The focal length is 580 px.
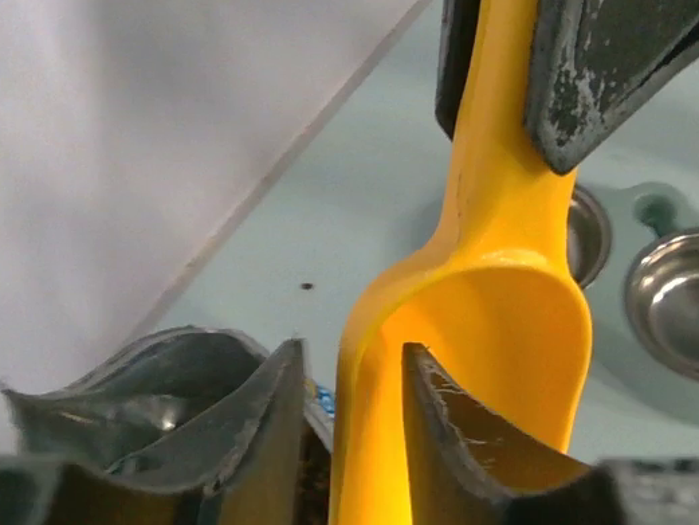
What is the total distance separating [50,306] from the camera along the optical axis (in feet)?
1.792

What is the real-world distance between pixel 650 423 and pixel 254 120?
48.4cm

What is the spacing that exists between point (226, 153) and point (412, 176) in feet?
0.666

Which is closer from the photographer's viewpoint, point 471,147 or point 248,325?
point 471,147

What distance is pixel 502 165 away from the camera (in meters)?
0.109

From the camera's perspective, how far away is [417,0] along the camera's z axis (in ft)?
2.512

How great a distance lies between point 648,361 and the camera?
1.414 feet

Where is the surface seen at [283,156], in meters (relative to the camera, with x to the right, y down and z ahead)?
(-0.078, -0.126, 0.695)

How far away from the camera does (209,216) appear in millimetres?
652

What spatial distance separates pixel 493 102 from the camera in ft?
0.353

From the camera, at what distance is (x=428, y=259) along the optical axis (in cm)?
12.1

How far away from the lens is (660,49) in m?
0.103

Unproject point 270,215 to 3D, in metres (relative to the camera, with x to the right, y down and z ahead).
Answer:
(-0.089, -0.052, 0.657)

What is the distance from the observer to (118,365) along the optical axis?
0.267 metres

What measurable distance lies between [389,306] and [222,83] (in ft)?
1.704

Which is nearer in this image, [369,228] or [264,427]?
[264,427]

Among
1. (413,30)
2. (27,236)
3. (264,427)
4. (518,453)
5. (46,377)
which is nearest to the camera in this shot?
(518,453)

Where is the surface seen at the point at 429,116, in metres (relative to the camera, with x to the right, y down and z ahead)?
(0.093, -0.167, 0.666)

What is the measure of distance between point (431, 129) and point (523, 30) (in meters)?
0.564

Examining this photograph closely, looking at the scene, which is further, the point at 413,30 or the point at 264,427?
the point at 413,30

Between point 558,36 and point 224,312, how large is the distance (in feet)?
1.795

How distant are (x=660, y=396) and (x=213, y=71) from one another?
1.613 feet

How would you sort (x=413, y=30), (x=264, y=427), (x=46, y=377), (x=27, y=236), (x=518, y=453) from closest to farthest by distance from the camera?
(x=518, y=453) < (x=264, y=427) < (x=27, y=236) < (x=46, y=377) < (x=413, y=30)
